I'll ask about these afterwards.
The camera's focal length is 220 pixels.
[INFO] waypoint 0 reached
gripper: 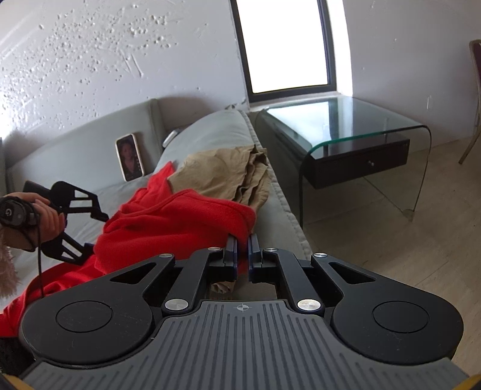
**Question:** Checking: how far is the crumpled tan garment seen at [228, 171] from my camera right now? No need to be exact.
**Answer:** Around 13 inches.

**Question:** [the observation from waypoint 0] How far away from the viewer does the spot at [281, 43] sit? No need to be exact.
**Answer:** Around 33 inches.

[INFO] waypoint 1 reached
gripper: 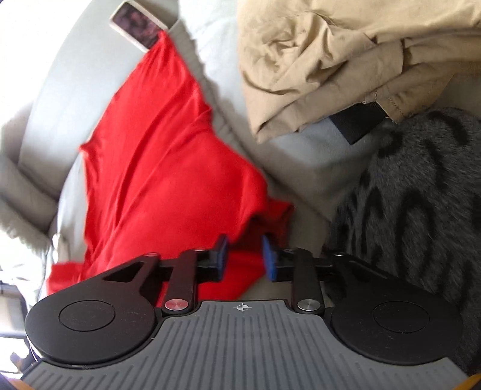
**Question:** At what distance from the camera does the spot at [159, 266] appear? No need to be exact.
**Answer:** Around 3 inches.

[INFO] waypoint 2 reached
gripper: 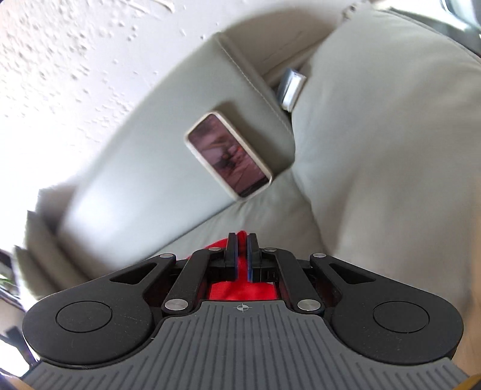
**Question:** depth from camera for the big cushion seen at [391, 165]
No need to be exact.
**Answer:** Around 7 inches.

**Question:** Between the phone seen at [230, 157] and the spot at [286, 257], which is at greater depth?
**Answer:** The phone seen at [230, 157].

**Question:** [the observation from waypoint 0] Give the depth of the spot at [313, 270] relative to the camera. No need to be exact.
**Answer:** Around 3 inches.

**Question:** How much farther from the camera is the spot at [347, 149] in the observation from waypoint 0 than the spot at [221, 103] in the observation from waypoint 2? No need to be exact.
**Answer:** 10 inches.

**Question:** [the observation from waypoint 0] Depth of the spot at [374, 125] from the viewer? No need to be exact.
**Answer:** Around 24 inches.

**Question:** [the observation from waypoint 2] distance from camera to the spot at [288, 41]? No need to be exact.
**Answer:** Around 15 inches.

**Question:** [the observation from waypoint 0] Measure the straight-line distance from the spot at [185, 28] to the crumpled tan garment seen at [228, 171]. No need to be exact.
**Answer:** Around 27 inches.

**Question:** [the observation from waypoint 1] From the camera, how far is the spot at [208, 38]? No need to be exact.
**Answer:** Around 10 inches.

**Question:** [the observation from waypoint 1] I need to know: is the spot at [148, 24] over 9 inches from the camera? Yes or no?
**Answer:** Yes.

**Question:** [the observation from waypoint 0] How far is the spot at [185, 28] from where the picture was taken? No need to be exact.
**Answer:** Around 26 inches.

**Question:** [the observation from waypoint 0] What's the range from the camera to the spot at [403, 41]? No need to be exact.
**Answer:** Around 31 inches.

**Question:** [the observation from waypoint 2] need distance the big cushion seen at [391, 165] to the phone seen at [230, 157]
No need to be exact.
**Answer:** Around 10 inches.

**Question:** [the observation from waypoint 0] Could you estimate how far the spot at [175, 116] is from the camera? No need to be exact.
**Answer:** Around 32 inches.

